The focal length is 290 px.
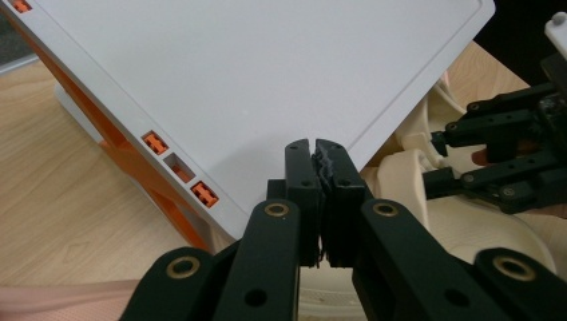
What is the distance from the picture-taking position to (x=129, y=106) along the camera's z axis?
0.355ft

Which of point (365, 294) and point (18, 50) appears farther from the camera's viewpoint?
point (18, 50)

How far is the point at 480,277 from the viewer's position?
0.05 meters

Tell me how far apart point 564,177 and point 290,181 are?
17.2 centimetres

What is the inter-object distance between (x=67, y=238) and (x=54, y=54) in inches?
7.26

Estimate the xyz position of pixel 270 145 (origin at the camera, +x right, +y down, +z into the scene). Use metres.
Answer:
(-0.005, -0.006, 0.120)

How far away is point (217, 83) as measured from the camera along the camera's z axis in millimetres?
127

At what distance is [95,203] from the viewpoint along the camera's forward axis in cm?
25.1

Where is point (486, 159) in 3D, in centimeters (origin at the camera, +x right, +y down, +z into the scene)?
(16.5, -0.1, 23.4)

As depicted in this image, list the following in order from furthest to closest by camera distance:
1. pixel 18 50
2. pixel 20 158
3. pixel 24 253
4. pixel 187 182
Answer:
pixel 18 50 → pixel 20 158 → pixel 24 253 → pixel 187 182

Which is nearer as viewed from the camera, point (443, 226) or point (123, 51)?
point (123, 51)

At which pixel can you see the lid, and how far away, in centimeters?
(268,66), 13.7 centimeters

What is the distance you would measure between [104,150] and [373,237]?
25.8cm

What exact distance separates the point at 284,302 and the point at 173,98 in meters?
0.10

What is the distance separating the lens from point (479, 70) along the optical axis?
45.0 centimetres

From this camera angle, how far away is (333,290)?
0.845ft

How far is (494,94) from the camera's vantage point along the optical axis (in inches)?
17.00

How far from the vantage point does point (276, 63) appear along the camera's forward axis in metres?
0.14
